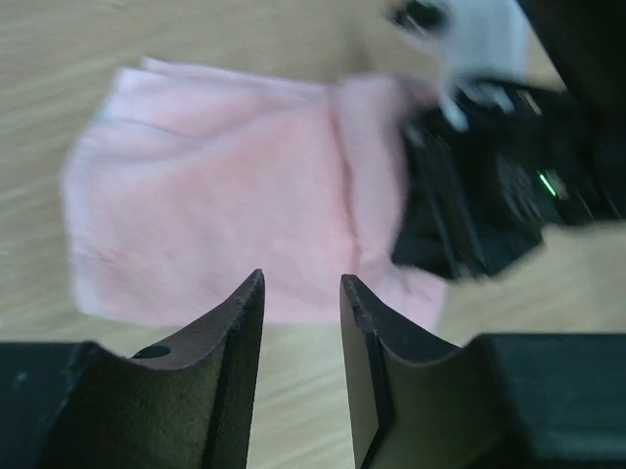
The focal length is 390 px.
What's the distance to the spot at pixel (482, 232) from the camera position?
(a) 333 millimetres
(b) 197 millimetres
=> b
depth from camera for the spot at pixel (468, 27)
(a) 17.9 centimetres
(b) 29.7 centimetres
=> a
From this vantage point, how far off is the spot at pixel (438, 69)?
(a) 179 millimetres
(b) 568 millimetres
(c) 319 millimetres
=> c
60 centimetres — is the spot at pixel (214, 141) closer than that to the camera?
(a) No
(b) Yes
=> b
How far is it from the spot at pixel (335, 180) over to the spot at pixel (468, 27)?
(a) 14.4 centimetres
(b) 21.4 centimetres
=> a
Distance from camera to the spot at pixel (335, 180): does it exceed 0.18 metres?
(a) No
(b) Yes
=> b
